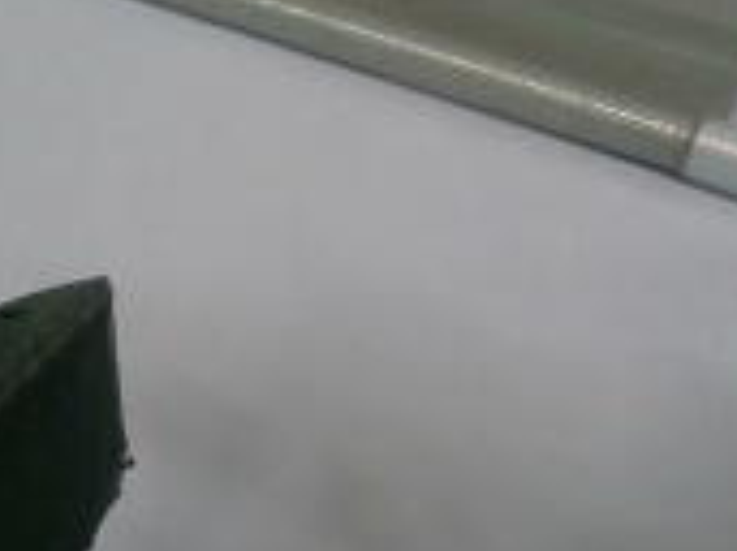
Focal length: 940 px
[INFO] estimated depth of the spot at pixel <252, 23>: 8 inches.
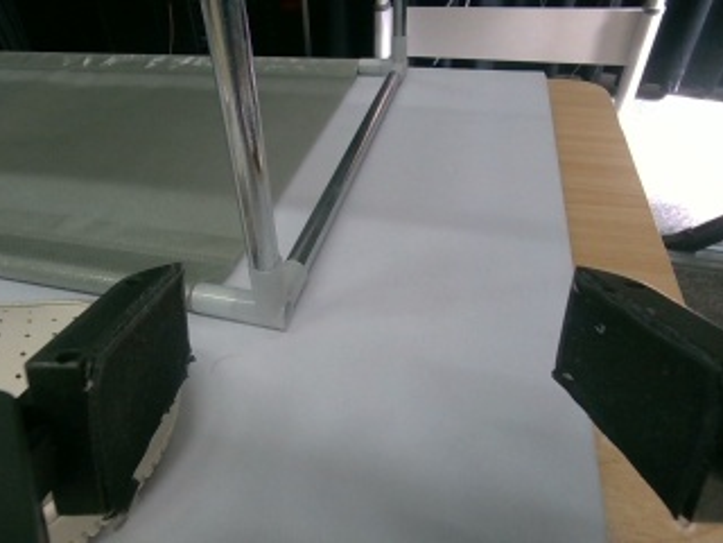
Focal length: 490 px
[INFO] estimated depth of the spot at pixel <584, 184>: 11 inches.
